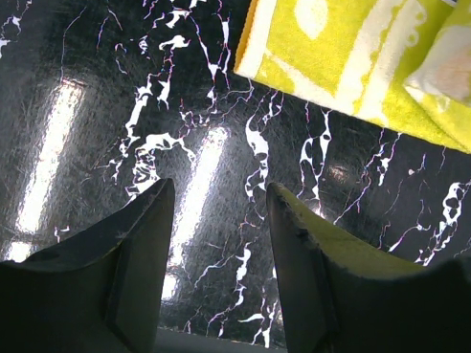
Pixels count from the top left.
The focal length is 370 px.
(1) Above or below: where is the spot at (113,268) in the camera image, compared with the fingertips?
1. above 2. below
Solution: 2. below
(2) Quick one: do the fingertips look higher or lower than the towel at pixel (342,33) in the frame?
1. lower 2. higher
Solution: 1. lower
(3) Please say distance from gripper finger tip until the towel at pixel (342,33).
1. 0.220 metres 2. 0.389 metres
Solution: 1. 0.220 metres
